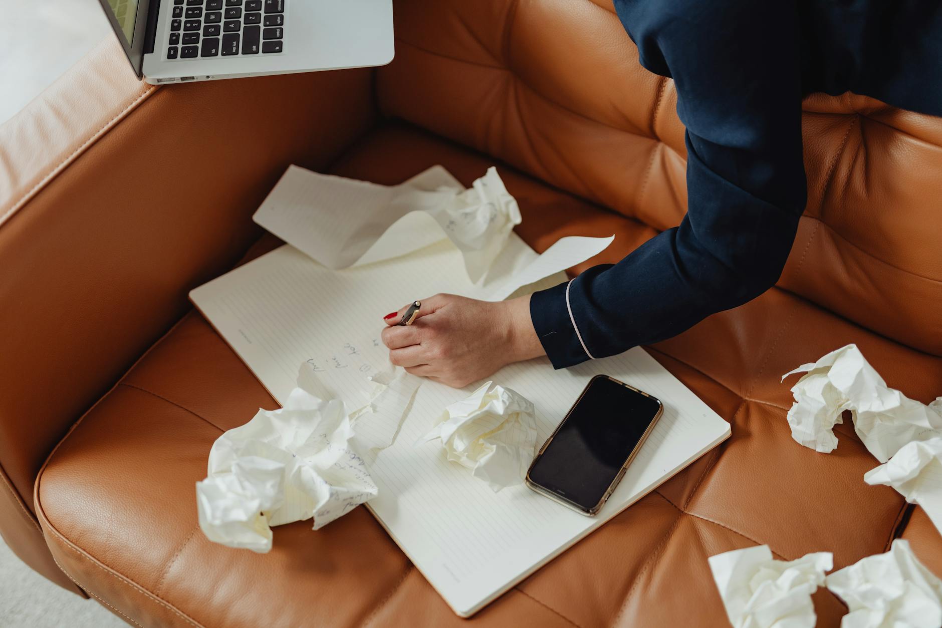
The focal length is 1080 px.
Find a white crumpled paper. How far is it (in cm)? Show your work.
Position in the image: (390, 217)
Opposite edges: (254, 215), (520, 221)
Size in pixels = √((520 - 254)² + (221 - 215)²) = 266 px
True size ≈ 29.3 cm
Distance from the camera = focal length · true size / size in pixels = 1080 · 29.3 / 266 = 119.0 cm
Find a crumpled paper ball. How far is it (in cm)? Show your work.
Position in the image: (281, 473)
Opposite edges: (200, 518), (352, 434)
Size in pixels = √((352 - 200)² + (518 - 434)²) = 174 px
True size ≈ 15.7 cm
Distance from the camera = focal length · true size / size in pixels = 1080 · 15.7 / 174 = 97.4 cm
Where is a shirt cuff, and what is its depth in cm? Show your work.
Position in the image: (557, 326)
Opposite edges: (545, 289), (569, 366)
Size in pixels = √((569 - 545)² + (366 - 289)²) = 81 px
True size ≈ 7.9 cm
Distance from the camera = focal length · true size / size in pixels = 1080 · 7.9 / 81 = 105.3 cm
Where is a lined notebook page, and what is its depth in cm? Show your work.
Position in the image: (420, 475)
Opposite edges: (217, 279), (616, 513)
Size in pixels = √((616 - 217)² + (513 - 279)²) = 463 px
True size ≈ 45.7 cm
Distance from the camera = focal length · true size / size in pixels = 1080 · 45.7 / 463 = 106.6 cm
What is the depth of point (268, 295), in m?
1.144
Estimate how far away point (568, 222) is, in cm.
120.9
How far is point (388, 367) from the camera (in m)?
1.088
